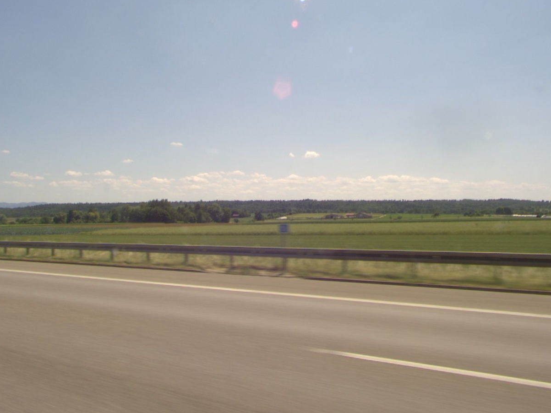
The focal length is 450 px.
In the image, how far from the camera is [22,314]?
759 centimetres

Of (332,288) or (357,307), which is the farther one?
(332,288)

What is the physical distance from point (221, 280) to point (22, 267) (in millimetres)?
8849

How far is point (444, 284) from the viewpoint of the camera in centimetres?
1117

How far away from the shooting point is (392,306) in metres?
8.59

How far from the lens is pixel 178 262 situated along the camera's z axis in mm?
16233

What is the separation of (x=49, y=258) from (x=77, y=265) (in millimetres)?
2439

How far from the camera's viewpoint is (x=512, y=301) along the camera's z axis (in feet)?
30.5

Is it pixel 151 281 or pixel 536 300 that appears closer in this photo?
pixel 536 300

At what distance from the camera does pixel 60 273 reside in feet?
46.9

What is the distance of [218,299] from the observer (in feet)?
30.8

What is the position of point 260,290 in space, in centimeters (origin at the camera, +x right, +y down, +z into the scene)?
(-37, 194, 1076)

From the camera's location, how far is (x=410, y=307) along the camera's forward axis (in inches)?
336

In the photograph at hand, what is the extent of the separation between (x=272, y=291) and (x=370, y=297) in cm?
229

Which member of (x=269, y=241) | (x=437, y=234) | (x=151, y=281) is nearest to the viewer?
(x=151, y=281)

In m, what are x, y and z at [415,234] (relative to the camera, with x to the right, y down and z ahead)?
(20.06, 3.83, 65.57)

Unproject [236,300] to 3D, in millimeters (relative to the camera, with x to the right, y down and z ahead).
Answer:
(-822, 1882, 9269)

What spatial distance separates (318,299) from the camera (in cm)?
938

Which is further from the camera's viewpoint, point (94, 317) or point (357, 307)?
point (357, 307)

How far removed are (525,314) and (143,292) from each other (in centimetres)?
783

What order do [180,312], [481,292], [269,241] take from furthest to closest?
1. [269,241]
2. [481,292]
3. [180,312]

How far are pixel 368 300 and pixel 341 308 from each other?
118 cm

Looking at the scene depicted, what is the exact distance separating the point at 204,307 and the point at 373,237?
52.7 metres
